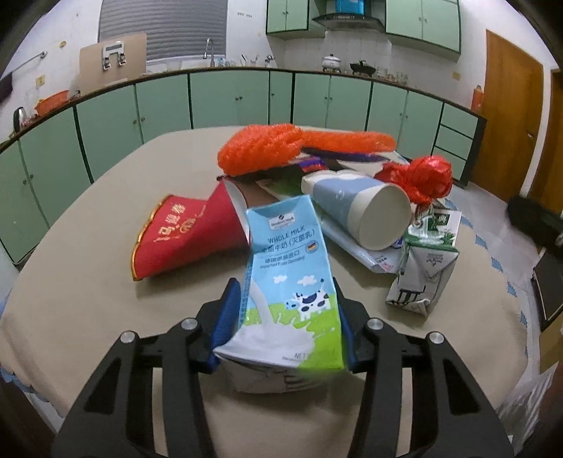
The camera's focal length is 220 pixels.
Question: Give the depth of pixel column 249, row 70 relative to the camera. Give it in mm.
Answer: The camera is 1597 mm from pixel column 249, row 70.

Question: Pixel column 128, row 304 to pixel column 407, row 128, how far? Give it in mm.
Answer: Just about 2316 mm.

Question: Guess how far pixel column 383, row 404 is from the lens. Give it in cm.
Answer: 4.0 cm.

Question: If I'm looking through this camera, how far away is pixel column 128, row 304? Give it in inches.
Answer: Estimated at 4.7 in.

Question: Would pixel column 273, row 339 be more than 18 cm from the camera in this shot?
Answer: no

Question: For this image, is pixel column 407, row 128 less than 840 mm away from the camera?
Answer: no

